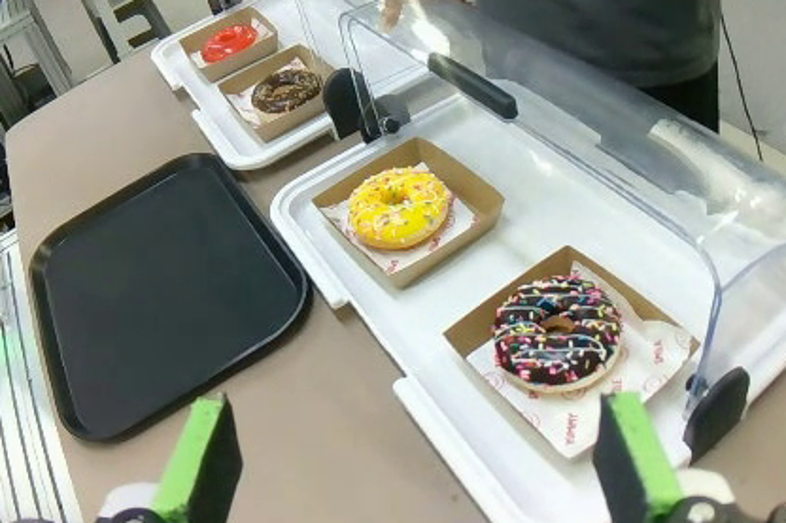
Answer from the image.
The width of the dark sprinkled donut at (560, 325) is 8.9 centimeters.
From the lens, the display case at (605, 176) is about 35.1 centimeters away.
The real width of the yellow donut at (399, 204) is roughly 8.9 centimeters.
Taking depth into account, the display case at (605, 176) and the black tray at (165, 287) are 46.1 centimeters apart.
